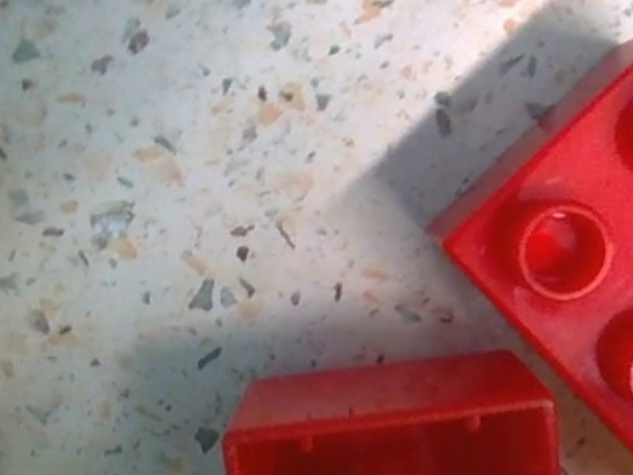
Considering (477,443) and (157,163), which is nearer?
(477,443)

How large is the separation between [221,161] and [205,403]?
29 mm

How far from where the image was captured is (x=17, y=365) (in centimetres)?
9.7

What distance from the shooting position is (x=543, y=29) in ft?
0.30

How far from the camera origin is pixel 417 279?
0.09 meters

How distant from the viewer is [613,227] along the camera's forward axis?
0.239ft

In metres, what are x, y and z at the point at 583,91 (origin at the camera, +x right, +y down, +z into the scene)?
(0.028, -0.015, 0.082)

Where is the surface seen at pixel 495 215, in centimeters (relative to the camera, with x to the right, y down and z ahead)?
(1.7, -0.2, 7.4)

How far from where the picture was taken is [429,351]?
0.10 metres

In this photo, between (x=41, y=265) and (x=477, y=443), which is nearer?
(x=477, y=443)

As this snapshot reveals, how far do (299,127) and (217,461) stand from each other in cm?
4.2

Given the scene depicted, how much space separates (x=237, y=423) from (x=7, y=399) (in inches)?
1.45

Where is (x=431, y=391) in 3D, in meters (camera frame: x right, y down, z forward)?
(0.012, 0.016, 0.080)

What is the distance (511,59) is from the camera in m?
0.09

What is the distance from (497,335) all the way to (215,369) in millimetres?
35

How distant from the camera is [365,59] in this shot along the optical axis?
0.301 ft

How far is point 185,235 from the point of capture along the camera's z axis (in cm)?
9.5

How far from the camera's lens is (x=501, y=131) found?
92mm

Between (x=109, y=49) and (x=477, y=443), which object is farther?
(x=109, y=49)

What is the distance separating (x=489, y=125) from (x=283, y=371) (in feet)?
0.13

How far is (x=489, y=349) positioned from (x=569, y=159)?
0.03 meters
